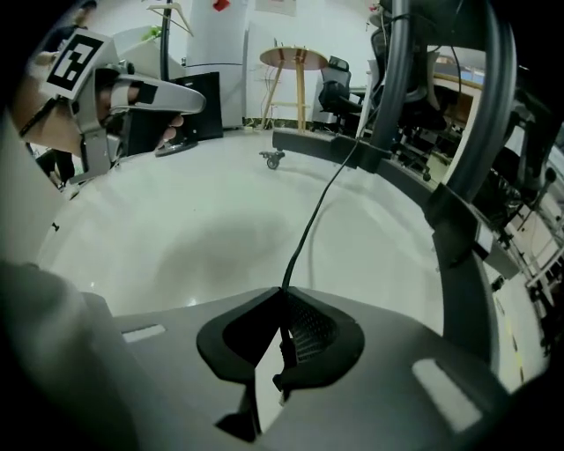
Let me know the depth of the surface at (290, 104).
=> 94.1 cm
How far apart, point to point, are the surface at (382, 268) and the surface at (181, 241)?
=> 33.2 cm
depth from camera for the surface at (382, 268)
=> 18.0 cm
